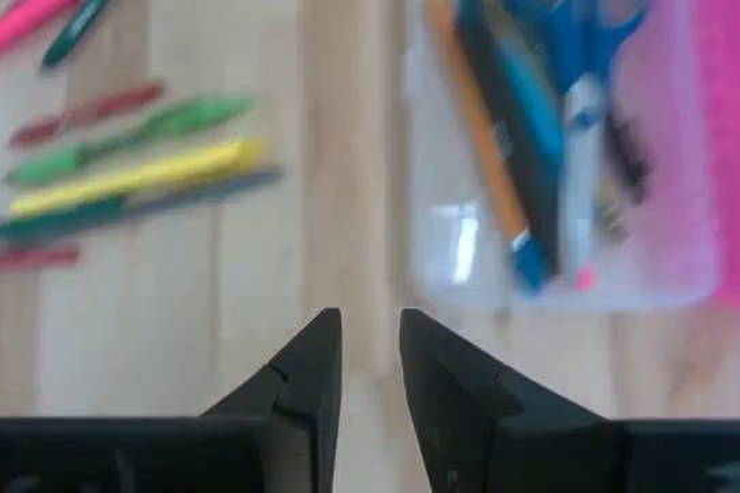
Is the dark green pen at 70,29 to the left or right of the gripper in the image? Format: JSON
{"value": "left"}
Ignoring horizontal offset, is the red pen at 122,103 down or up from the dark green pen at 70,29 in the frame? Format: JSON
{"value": "down"}
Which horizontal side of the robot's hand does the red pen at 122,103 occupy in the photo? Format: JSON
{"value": "left"}
